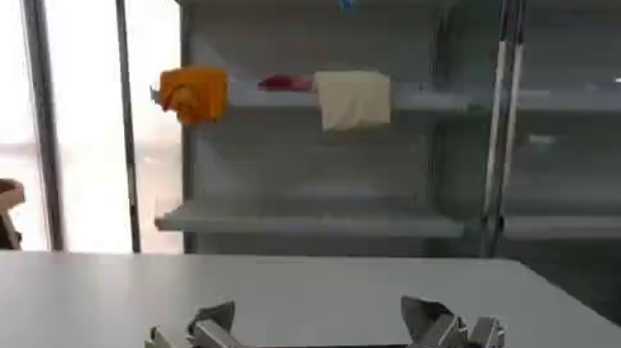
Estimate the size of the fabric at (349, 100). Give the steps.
Physical size ≈ 19.0 cm
Opposite edges: (320, 100), (389, 100)
Size in pixels = 389 - 320 = 69 px
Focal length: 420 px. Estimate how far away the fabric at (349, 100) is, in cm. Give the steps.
Distance = focal length × physical size / size in pixels = 420 × 19.0 / 69 = 115.7 cm
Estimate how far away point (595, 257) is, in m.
1.53
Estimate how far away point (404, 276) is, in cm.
61.3
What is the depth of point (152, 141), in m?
1.76
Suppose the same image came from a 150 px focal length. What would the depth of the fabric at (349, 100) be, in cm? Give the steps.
Distance = focal length × physical size / size in pixels = 150 × 19.0 / 69 = 41.3 cm
